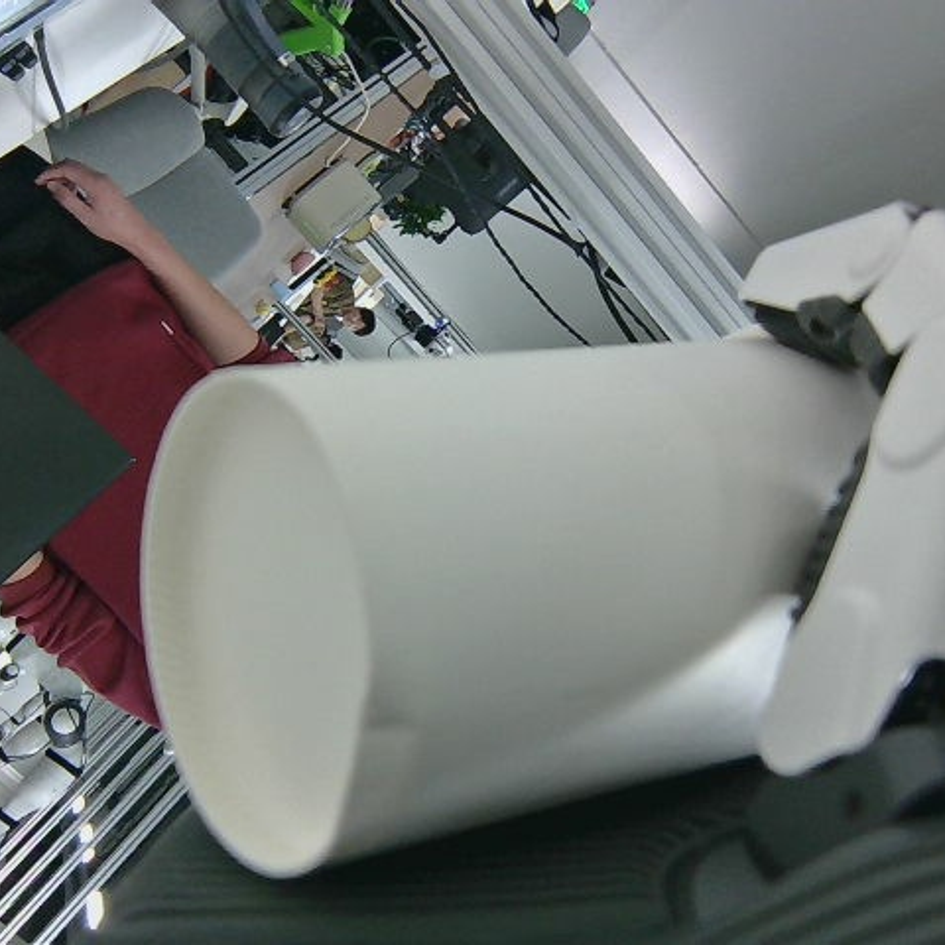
Let me check the distance from the red hoodie at (x=111, y=339) to the white cup at (x=465, y=591). Answer in a sentence.
A string stretched from the red hoodie at (x=111, y=339) to the white cup at (x=465, y=591) would measure 123.0 centimetres.
Could you tell me the width of the white cup? Answer in a sentence.
The real width of the white cup is roughly 5.1 centimetres.
How much length does the white cup have? Answer in a sentence.
Judging from the image, the white cup is about 7.8 centimetres long.
